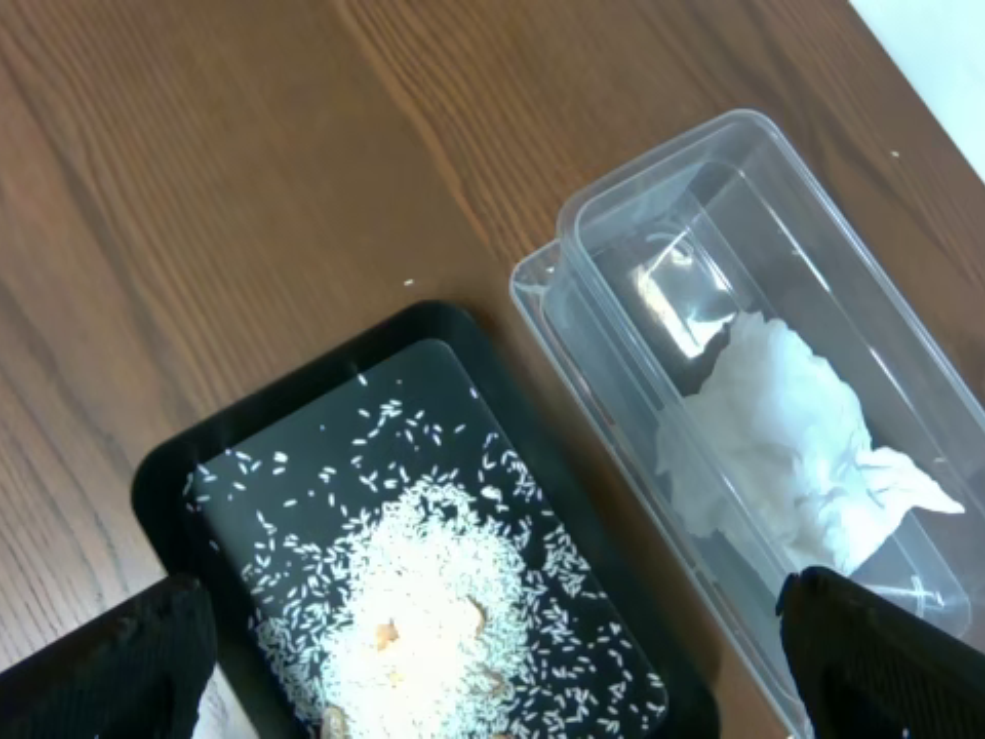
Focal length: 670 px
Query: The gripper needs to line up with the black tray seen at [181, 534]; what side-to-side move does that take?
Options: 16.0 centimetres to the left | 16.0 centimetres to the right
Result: 16.0 centimetres to the left
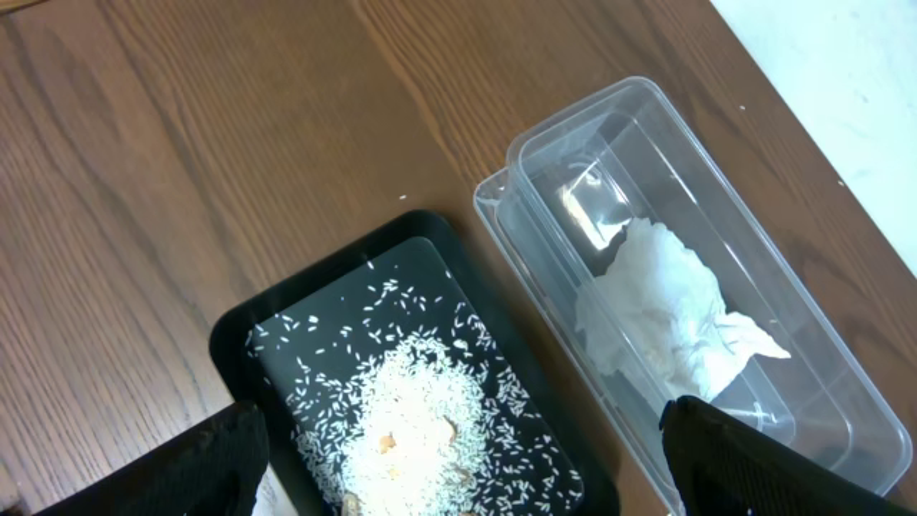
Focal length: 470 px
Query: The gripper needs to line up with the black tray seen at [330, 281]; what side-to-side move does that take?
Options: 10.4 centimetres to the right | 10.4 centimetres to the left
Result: 10.4 centimetres to the left
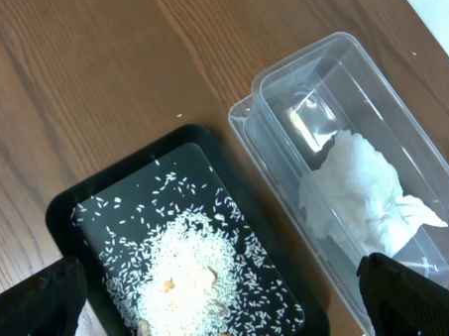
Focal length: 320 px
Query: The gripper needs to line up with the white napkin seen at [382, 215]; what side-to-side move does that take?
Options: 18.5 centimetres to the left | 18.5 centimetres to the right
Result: 18.5 centimetres to the right
